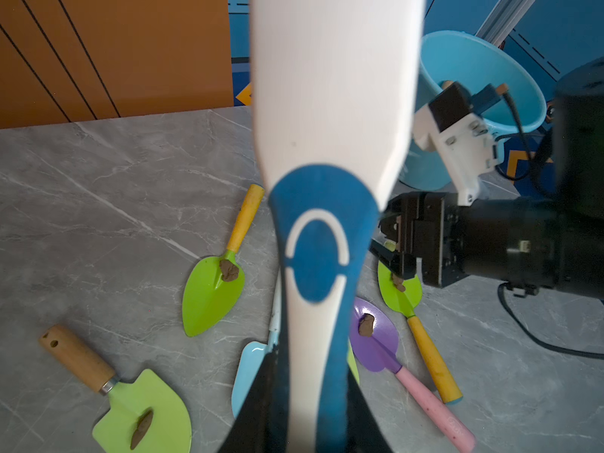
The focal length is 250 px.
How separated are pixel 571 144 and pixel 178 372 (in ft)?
1.26

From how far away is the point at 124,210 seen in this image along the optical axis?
37.2 centimetres

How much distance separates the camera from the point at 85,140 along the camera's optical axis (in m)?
0.41

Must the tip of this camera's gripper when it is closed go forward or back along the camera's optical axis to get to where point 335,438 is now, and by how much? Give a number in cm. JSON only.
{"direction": "back", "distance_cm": 4.0}

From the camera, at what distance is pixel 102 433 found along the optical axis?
0.876 ft

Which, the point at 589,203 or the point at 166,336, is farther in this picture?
the point at 166,336

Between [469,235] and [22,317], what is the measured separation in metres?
0.47

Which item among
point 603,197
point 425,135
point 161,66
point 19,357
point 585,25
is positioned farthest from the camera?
point 585,25

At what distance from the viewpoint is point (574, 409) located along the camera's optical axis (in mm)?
374

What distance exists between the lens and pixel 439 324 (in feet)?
1.27

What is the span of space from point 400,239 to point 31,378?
403mm

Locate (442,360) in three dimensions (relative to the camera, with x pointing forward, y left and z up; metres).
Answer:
(0.334, -0.186, -0.166)

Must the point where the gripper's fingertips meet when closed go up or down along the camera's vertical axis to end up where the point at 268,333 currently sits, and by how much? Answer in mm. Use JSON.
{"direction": "down", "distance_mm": 83}

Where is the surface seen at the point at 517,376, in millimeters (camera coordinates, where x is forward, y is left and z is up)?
(377, -323, -210)

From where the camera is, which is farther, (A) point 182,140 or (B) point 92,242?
(A) point 182,140

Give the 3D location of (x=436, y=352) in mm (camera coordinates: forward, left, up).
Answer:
(339, -181, -157)

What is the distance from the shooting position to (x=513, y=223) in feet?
0.54

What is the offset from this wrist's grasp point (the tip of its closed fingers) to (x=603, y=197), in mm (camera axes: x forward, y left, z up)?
(20, -140, 62)

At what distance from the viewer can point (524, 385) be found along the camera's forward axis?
0.37m

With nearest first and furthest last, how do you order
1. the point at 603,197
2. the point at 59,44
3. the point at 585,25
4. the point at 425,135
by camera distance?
the point at 603,197
the point at 425,135
the point at 59,44
the point at 585,25

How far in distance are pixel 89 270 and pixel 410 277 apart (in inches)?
15.10

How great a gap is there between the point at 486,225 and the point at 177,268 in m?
0.35

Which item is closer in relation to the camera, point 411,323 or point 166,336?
point 166,336

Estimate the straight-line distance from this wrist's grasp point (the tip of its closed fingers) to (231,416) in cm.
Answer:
26.6

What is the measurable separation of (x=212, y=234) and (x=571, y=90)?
14.84 inches

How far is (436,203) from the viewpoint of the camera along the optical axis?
18.0 centimetres

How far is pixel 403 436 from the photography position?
31.8 centimetres
